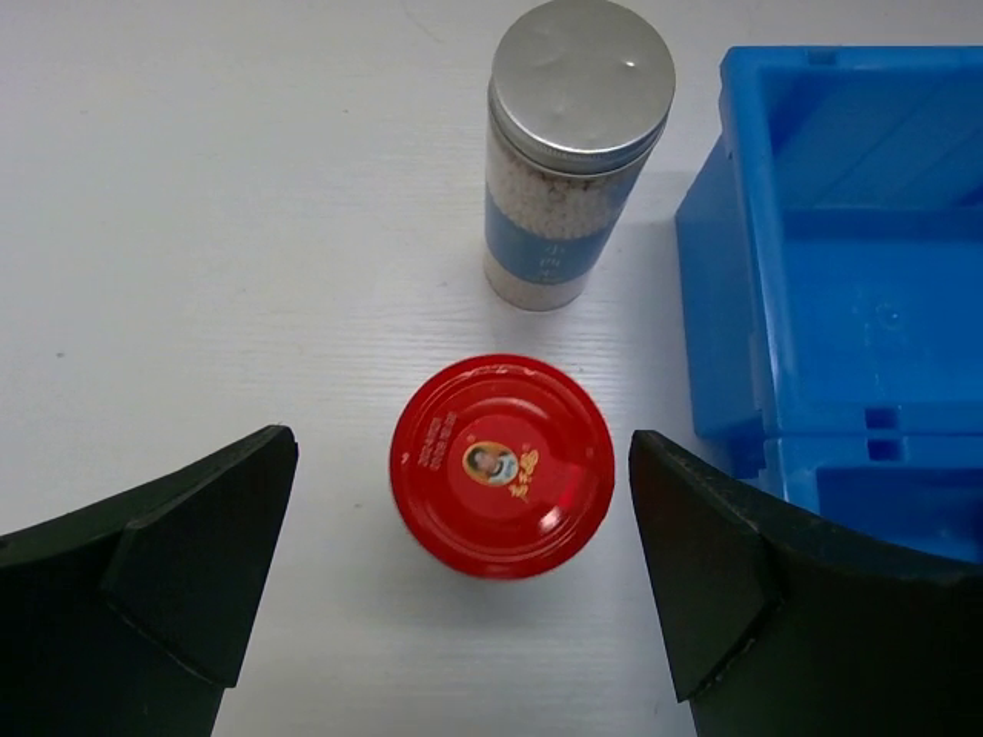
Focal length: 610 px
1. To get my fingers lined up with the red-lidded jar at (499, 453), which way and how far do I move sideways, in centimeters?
1.1 cm to the right
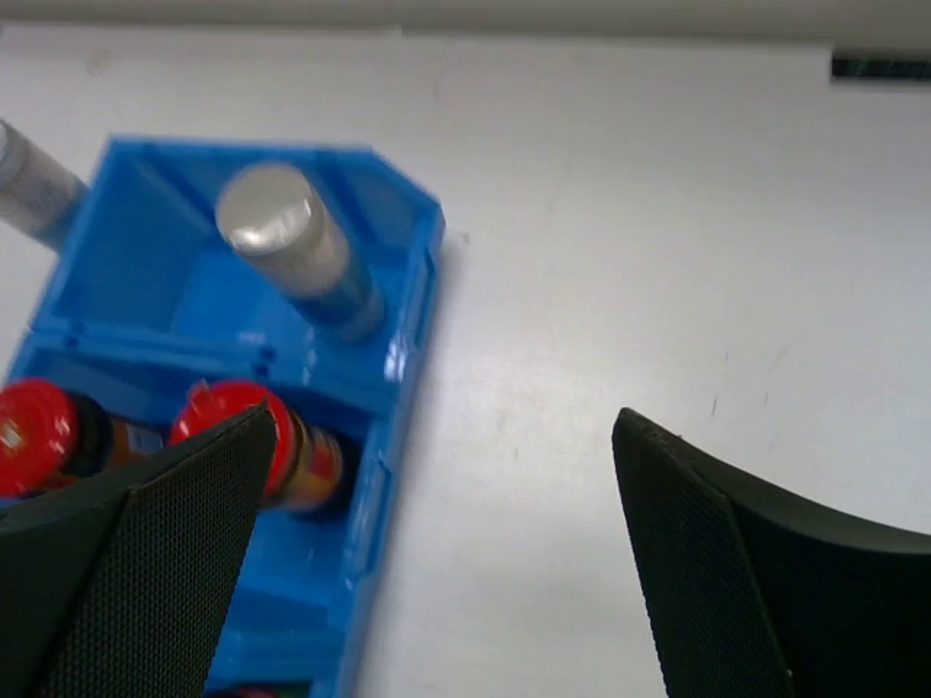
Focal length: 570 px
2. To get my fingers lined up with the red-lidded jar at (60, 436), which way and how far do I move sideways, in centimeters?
21.6 cm to the left
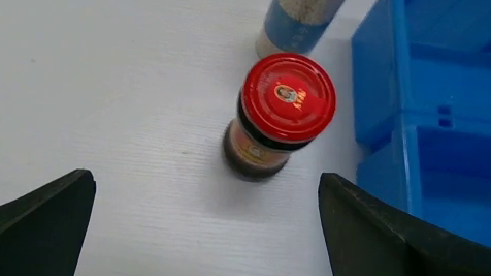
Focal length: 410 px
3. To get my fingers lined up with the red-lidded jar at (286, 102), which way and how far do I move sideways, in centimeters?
5.1 cm to the right
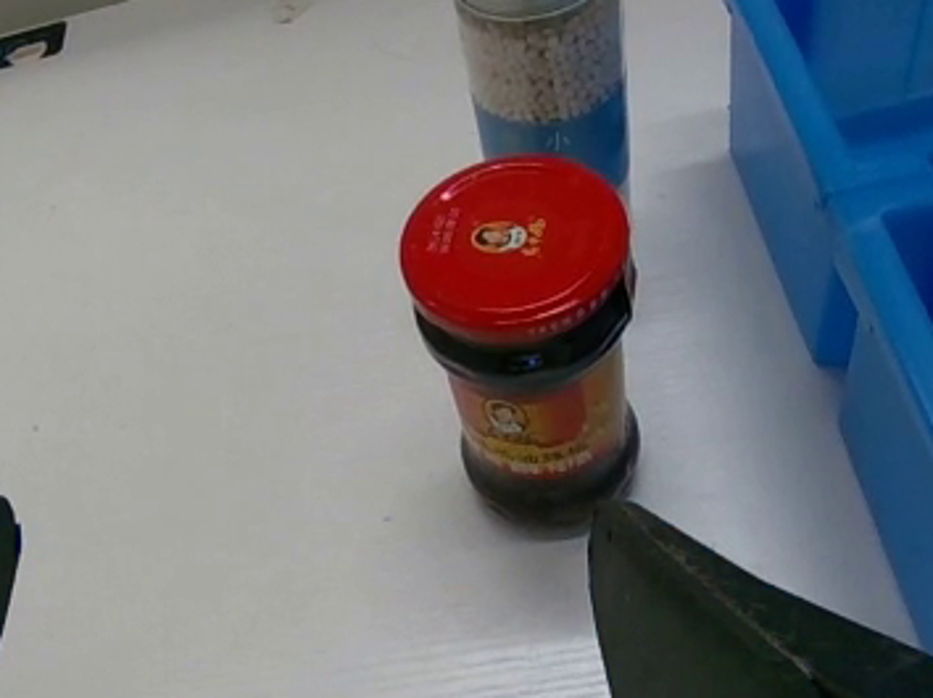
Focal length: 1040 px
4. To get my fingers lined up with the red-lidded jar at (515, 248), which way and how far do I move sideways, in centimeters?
5.6 cm to the right
